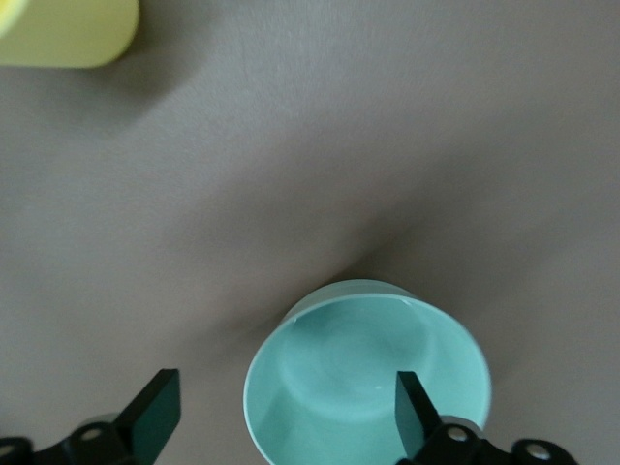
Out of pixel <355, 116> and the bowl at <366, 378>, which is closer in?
pixel <355, 116>
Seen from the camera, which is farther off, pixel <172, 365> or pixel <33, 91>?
pixel <172, 365>
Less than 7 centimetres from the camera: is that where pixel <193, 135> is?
no
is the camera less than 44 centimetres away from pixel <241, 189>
yes
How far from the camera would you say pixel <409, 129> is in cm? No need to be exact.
18
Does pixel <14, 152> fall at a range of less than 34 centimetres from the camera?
yes
